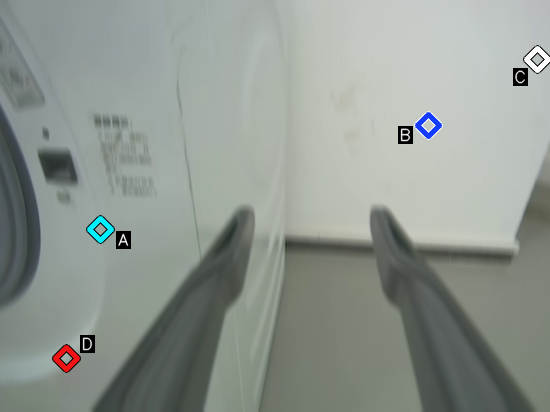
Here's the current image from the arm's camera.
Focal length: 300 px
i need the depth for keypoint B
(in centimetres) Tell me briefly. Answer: It's 71.1 centimeters away.
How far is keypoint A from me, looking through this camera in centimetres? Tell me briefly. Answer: 20.6 centimeters, roughly.
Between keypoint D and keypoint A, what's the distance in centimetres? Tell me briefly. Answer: The distance is about 17.7 centimeters.
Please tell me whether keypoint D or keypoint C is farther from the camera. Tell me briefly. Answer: Keypoint C is farther.
